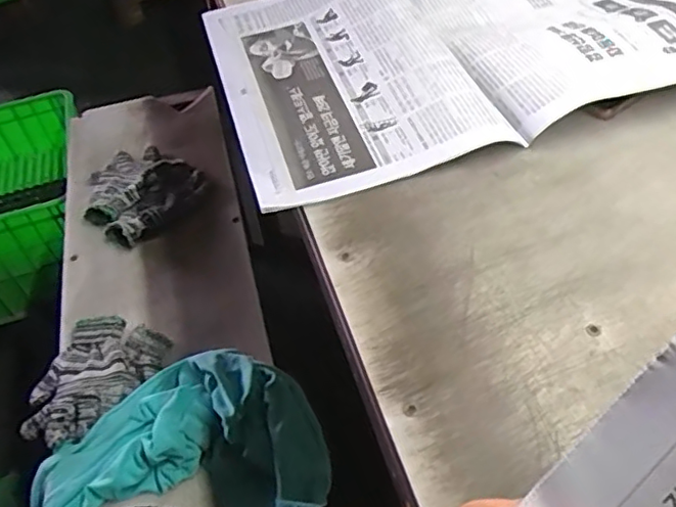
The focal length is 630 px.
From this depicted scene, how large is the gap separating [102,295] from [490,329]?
741 mm

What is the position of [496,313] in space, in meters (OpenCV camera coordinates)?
(0.123, 0.046, 0.484)

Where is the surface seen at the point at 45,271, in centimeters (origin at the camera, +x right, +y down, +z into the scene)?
(-63.5, 3.9, 135.9)

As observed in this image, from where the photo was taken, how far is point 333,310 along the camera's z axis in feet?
1.705

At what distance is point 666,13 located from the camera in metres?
0.699

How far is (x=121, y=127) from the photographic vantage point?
1.309 meters

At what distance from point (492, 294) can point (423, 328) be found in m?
0.063

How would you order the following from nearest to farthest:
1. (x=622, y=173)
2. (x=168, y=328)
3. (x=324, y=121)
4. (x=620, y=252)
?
(x=620, y=252) → (x=622, y=173) → (x=324, y=121) → (x=168, y=328)

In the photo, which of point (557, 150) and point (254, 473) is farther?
point (254, 473)

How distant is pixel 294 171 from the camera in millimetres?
612

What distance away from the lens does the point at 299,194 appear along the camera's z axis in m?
0.593

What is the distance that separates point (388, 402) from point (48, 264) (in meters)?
1.123

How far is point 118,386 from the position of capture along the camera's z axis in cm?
84.0

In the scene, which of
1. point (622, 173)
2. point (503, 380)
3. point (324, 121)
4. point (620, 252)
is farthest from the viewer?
point (324, 121)

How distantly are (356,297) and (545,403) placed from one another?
6.44 inches

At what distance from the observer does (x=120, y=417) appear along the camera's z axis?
815 mm

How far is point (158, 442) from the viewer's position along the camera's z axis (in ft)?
2.515

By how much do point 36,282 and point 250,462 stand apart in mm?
837

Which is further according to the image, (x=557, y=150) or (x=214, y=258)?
(x=214, y=258)

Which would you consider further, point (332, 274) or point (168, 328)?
point (168, 328)

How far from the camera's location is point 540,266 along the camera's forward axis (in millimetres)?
513

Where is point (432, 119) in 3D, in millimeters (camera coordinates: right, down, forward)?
(95, -136, 633)

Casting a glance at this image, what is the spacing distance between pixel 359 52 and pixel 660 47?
0.321m
